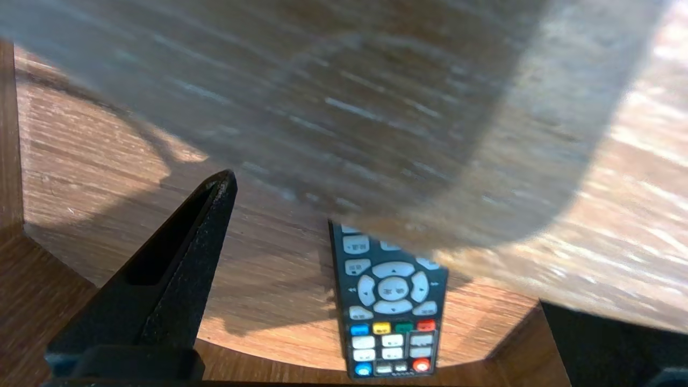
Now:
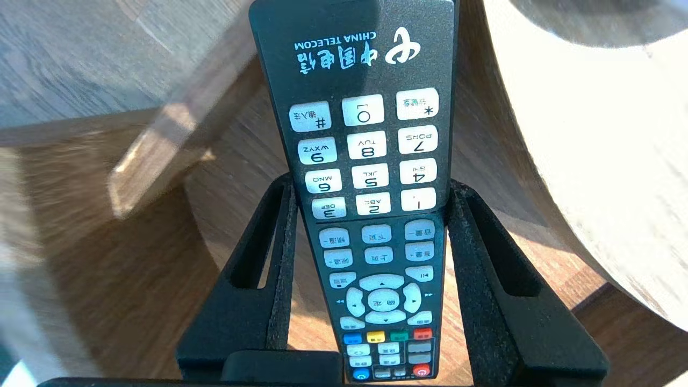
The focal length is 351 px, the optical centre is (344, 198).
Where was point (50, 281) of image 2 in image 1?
out of view
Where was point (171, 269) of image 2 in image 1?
[18, 358]
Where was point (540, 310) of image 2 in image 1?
on the gripper
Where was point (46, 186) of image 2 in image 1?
out of view
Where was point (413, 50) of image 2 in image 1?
out of view
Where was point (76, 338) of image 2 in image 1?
out of view
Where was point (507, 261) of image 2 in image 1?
on the gripper
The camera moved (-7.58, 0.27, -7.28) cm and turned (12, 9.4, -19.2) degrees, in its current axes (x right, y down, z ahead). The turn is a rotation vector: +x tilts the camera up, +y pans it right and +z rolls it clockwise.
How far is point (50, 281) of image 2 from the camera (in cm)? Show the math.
Match in image 1: out of view, so can't triangulate
Depth: about 10.6 cm
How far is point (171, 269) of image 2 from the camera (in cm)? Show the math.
Match in image 1: (18, 358)
Lens distortion: small
Corrected for the turn = (18, 358) rotated by (-12, -9.4, 19.2) degrees = (-221, 330)
Disparity in x = -221 - 171 = -392 px
Pixels from centre = -221 - 344 = -565 px
Depth = (focal length * move right - pixels from centre * move ahead) / disparity = (351 * (-7.58) - (-565) * (-7.28)) / (-392) = (-2660.58 - 4113.2) / (-392) = -6773.78 / (-392) = 17.3 cm
